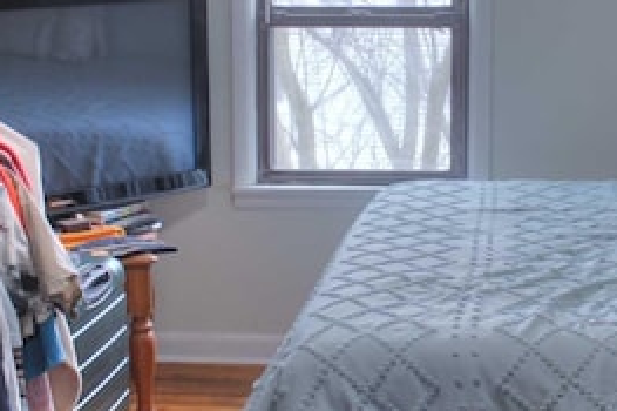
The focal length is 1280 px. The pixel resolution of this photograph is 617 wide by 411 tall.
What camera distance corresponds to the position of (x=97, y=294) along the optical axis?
3.15 m

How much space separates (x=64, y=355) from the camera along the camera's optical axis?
8.64ft

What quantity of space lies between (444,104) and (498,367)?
226 cm

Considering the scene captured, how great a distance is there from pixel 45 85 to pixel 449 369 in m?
1.87

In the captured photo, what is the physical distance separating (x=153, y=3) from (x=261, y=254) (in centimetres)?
95

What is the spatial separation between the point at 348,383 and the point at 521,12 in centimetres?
226

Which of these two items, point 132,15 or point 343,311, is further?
point 132,15

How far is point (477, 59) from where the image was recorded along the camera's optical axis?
422 centimetres

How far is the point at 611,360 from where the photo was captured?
7.23ft

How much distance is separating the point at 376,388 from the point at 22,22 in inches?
71.3

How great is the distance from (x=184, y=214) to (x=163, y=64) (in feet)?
1.91

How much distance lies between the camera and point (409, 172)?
442 cm

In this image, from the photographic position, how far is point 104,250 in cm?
349

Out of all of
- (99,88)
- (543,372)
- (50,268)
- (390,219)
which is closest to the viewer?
(543,372)

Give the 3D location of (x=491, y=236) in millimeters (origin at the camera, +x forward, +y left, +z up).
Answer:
(3015, -432, -72)

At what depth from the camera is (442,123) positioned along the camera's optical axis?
4381 millimetres

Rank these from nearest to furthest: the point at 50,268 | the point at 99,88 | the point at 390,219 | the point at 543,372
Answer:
the point at 543,372, the point at 50,268, the point at 390,219, the point at 99,88

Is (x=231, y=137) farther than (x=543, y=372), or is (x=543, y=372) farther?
(x=231, y=137)

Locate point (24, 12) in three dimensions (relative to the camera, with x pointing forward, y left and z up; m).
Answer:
(3.55, 0.78, 0.53)

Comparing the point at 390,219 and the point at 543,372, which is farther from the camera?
the point at 390,219

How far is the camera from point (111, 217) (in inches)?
156

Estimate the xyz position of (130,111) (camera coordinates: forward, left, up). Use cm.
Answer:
(400, 55, 29)

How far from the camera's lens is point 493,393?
2.20m
